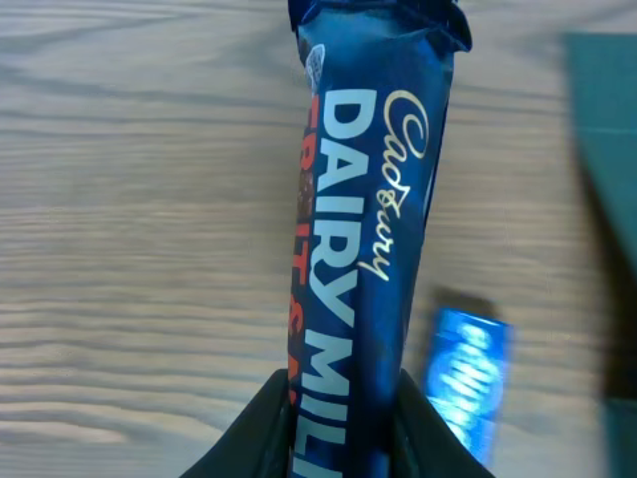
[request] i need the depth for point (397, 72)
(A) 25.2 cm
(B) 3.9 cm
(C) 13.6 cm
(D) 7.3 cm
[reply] D
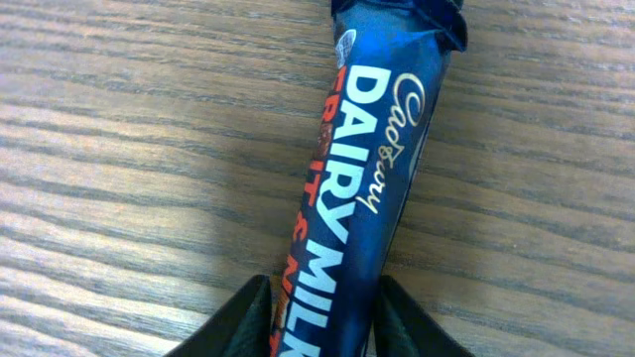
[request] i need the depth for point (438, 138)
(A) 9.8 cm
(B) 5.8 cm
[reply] A
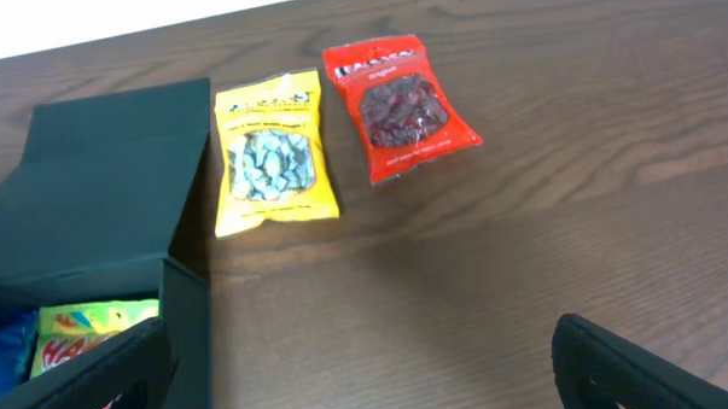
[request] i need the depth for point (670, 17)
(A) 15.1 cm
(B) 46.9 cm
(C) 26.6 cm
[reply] B
